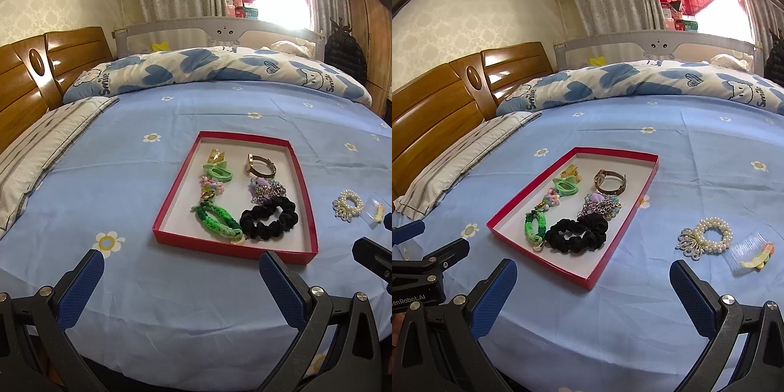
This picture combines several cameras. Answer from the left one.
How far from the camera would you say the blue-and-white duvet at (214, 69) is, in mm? 764mm
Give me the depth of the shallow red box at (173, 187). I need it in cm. 28.3cm
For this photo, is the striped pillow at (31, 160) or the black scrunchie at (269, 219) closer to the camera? the black scrunchie
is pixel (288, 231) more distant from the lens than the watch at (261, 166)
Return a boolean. false
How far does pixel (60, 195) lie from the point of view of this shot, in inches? 12.5in
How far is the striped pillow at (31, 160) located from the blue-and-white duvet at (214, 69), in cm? 86.2cm
